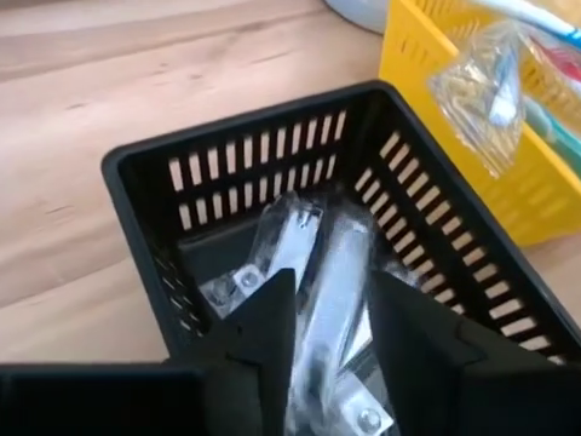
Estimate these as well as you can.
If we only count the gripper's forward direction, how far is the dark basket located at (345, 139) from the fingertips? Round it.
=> 0.07 metres
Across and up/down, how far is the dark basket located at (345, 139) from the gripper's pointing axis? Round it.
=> Right by 0.01 metres and up by 0.03 metres
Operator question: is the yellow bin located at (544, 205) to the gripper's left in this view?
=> No
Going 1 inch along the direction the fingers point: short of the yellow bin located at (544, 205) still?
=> Yes
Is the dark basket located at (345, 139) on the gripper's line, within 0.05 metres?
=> Yes
